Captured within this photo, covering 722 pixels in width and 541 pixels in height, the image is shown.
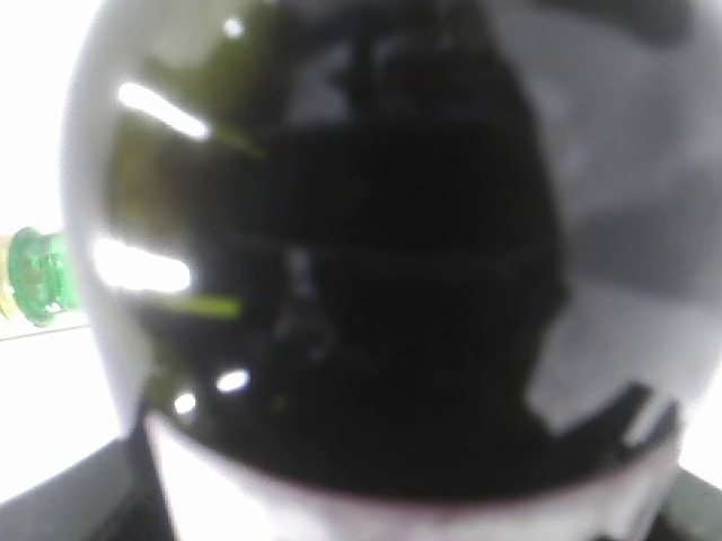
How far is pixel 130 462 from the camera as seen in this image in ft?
0.260

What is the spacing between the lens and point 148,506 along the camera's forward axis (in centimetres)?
7.2

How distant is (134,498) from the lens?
0.231 ft

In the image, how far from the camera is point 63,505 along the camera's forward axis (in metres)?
0.068

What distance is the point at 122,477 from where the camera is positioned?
0.075m

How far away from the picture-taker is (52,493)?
0.071 metres

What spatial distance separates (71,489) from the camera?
0.072 metres
